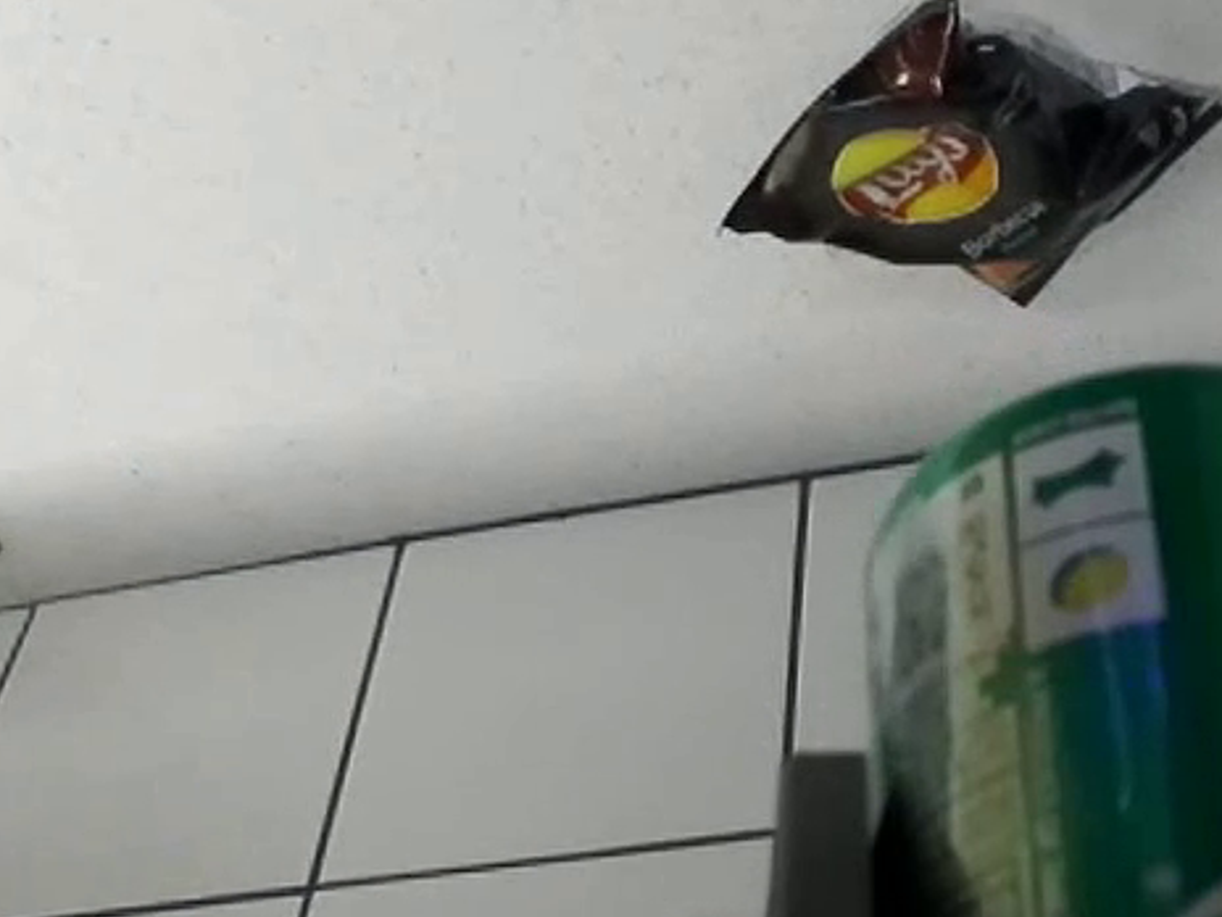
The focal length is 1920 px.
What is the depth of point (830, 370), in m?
0.84
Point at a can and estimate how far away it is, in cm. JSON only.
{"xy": [1189, 749], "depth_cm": 14.3}
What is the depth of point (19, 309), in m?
0.83
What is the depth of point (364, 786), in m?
0.83
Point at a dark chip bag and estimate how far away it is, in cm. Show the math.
Location: (978, 143)
Edges: (937, 261), (1023, 37)
Size in the image = √((1023 - 937)² + (261 - 37)²) = 240 px
Physical size ≈ 9.0 cm
Distance from the camera = focal length · physical size / size in the image = 1920 · 9.0 / 240 = 72.0 cm
